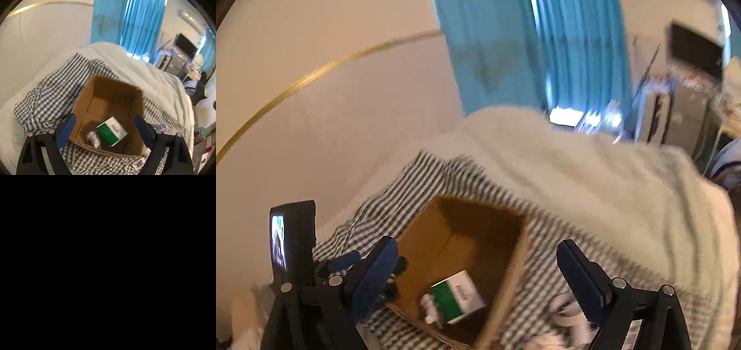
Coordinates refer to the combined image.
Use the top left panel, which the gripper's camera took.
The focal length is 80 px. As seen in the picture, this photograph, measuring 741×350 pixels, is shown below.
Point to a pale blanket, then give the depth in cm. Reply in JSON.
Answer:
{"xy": [155, 83], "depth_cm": 58.1}

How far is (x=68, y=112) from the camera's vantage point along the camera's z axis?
0.276 meters

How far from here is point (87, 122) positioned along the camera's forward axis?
0.297 metres

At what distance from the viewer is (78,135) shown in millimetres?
261

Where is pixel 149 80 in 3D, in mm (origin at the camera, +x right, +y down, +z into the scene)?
(321, -72, 576)

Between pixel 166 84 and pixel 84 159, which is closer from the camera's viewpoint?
pixel 84 159

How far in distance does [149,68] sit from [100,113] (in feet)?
2.139

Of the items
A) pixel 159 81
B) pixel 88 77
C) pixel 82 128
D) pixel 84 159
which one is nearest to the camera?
pixel 84 159

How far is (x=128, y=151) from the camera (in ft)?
0.710

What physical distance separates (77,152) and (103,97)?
25.2 cm

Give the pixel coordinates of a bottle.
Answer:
[162, 127]

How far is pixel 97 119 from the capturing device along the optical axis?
0.313 m

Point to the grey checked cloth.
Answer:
[54,94]

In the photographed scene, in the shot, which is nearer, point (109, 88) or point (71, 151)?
point (71, 151)

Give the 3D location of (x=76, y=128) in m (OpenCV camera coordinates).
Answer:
(-0.108, 0.137, 0.257)

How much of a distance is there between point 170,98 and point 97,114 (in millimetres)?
580

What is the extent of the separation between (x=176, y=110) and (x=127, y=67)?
20.25 inches

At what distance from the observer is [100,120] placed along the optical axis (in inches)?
12.31

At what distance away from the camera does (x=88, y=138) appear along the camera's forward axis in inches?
9.82

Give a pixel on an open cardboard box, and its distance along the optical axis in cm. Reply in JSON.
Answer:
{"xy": [106, 93], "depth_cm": 35.2}

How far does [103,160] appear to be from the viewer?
8.21 inches
